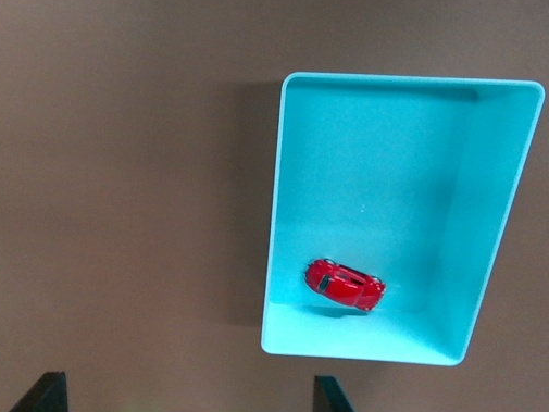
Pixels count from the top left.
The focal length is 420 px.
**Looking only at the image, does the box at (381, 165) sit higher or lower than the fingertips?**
The box at (381, 165) is higher in the image.

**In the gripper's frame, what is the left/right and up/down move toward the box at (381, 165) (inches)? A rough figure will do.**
It's 8 in to the right and 4 in up.

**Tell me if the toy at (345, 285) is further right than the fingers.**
yes

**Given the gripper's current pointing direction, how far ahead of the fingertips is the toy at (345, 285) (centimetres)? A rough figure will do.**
34 cm forward.

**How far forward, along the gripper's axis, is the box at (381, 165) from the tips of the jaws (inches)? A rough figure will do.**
13 in along the approach axis.

